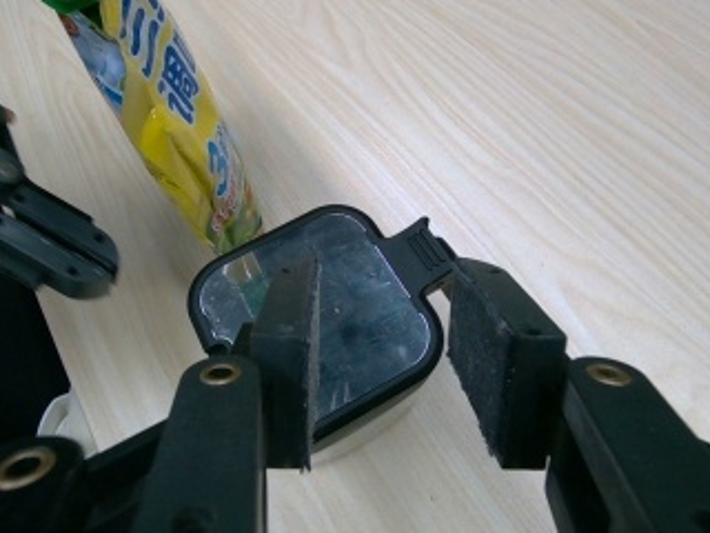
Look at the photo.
Q: Which has the lower depth value, the spot at [327, 58] or the spot at [469, 272]?
A: The spot at [469, 272]
Q: The spot at [455, 92] to the spot at [327, 58], how far?
A: 92 mm
Q: Depth reading at the spot at [342, 272]?
A: 169 mm
Q: Distance of the spot at [606, 169] from camera < 100 mm?
A: No
Q: Say how far the spot at [606, 169] is from the spot at [218, 280].
A: 241 mm
Q: Between the spot at [455, 92] and the spot at [183, 45], which is nearer the lens?
A: The spot at [183, 45]
Q: What depth would a depth sensor at the camera report for the spot at [218, 280]?
A: 170 mm
Q: Length of the straight line joining the spot at [469, 272] and the spot at [342, 272]?
A: 78 mm
